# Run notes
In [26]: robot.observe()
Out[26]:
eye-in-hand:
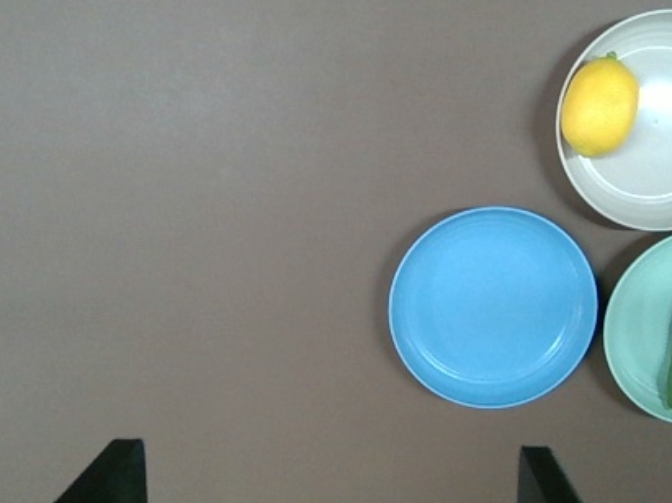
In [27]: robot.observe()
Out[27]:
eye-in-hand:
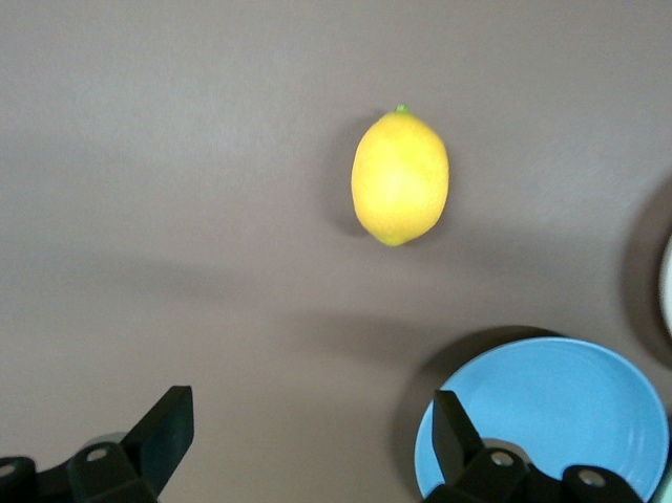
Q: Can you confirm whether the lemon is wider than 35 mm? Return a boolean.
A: true
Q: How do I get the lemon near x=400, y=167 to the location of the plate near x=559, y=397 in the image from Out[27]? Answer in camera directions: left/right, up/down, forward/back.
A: right: 146 mm, down: 171 mm, forward: 91 mm
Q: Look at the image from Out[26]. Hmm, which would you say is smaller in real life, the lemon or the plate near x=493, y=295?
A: the lemon
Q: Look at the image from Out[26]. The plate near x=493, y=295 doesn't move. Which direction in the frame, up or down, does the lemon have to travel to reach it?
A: down
